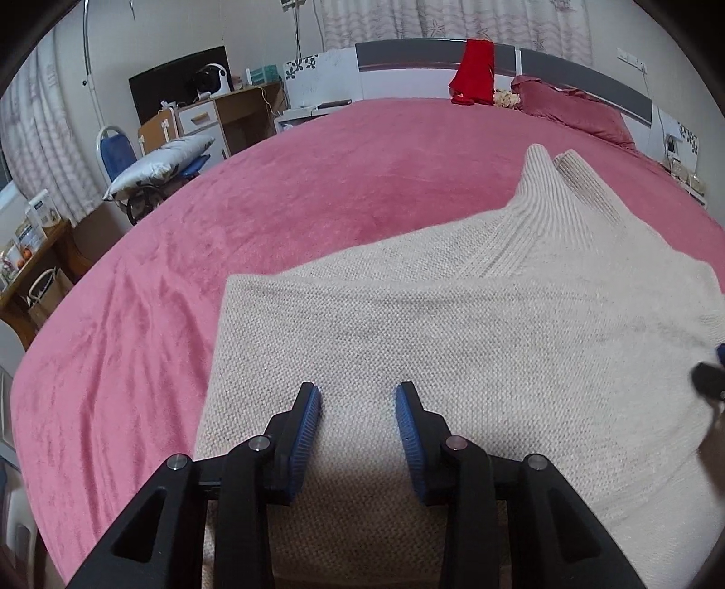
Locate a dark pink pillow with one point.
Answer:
(571, 104)

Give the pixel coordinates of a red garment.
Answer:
[474,68]

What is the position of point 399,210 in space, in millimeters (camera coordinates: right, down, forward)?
(34, -86, 215)

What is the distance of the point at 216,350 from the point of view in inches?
5.16

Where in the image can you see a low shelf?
(32, 263)

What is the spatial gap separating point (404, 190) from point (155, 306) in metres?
0.244

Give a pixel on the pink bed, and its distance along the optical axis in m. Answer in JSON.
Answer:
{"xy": [317, 181], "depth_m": 0.288}

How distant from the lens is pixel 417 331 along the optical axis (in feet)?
0.407

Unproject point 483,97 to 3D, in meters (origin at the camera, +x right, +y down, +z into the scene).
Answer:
(0.678, -1.180, 1.047)

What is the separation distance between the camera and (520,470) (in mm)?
62

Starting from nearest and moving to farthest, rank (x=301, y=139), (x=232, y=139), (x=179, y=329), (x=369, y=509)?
(x=369, y=509)
(x=179, y=329)
(x=301, y=139)
(x=232, y=139)

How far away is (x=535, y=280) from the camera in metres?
0.130

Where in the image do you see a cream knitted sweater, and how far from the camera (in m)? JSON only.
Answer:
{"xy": [476, 317], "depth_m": 0.122}

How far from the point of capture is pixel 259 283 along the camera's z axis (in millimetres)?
156

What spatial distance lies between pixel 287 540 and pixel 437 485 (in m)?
0.060

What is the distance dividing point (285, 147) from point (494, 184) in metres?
0.423

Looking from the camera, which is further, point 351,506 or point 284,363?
point 284,363

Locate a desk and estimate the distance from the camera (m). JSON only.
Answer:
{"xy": [227, 118], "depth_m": 1.339}

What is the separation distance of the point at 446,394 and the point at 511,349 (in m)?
0.037

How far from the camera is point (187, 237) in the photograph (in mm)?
252

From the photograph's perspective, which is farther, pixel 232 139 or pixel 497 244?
pixel 232 139

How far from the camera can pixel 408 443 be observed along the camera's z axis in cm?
8.8

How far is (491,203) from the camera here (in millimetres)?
214
